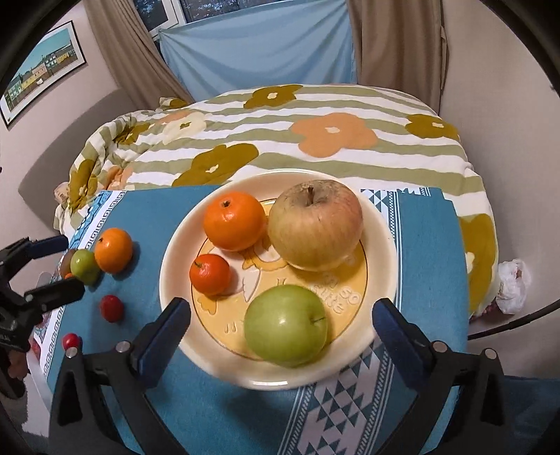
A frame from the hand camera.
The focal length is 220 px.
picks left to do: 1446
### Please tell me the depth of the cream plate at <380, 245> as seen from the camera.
15.7 cm

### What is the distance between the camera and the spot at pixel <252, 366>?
13.3 cm

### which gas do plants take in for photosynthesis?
carbon dioxide

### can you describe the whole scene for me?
a round plate of fruit sits on a table with a blue cloth, with a few more pieces of fruit off to the left. black gripper fingers reach in from the bottom, and behind the table there's a bed with a striped, flowery cover and some curtains.

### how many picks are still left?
1446 picks

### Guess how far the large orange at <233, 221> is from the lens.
17.4 cm

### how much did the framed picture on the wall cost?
i can't tell its price from a photo.

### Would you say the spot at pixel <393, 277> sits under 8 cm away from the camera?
no

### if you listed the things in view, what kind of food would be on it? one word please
fruit

